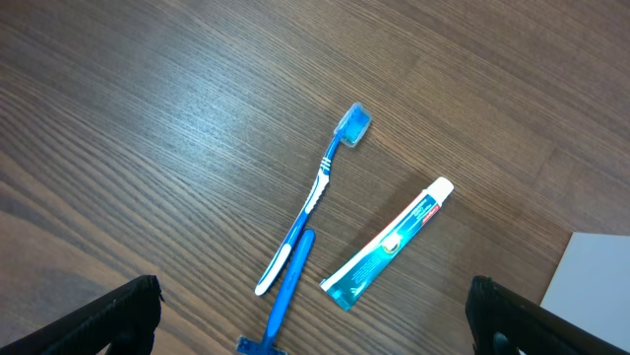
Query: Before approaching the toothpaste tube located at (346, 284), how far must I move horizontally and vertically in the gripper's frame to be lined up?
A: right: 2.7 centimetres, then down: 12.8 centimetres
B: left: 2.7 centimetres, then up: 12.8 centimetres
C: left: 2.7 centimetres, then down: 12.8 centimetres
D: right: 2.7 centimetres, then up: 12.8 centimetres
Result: A
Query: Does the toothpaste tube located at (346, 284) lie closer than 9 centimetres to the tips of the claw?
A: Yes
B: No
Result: B
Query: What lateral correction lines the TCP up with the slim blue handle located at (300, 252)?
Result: Left: 1.2 centimetres.
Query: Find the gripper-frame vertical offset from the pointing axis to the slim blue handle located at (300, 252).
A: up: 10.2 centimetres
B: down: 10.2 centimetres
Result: B
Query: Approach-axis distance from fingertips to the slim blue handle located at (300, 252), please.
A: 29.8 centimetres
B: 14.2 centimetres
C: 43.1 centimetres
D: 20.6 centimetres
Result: B
